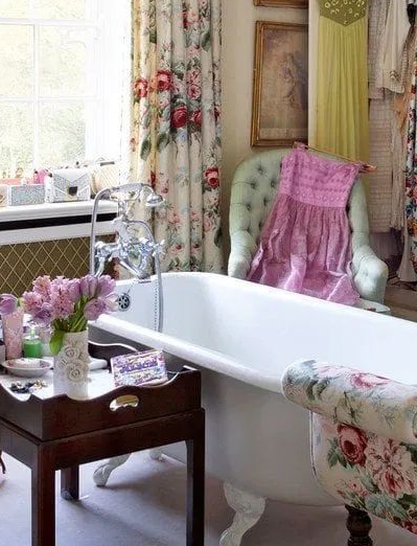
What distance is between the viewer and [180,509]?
3.43m

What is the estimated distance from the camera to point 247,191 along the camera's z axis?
4.85 m

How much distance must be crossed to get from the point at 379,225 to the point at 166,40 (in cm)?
156

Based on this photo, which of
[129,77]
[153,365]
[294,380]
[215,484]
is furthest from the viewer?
[129,77]

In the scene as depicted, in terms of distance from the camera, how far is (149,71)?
4664mm

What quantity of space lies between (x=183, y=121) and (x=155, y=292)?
973mm

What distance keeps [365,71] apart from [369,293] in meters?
1.47

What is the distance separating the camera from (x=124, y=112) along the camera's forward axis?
470cm

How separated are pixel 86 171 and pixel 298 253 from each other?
3.42 feet

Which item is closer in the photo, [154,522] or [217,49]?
[154,522]

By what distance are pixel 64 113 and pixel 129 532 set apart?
2.26 metres

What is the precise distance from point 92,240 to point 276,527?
1.20 m

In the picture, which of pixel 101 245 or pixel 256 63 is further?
pixel 256 63

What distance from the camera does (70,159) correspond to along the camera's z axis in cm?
491

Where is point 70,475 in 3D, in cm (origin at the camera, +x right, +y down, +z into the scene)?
(-45, 66, 348)

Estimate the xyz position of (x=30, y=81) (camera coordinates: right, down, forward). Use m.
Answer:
(-0.82, -0.88, 4.73)

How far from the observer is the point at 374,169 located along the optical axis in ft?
17.2

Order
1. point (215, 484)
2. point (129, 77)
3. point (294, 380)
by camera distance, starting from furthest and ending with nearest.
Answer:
point (129, 77) → point (215, 484) → point (294, 380)

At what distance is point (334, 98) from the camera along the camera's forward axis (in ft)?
17.1

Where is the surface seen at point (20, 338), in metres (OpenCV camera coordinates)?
(-0.57, 0.19, 3.18)

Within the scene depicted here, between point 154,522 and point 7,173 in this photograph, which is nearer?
point 154,522

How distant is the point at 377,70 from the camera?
17.6 ft

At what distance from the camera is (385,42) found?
5283mm
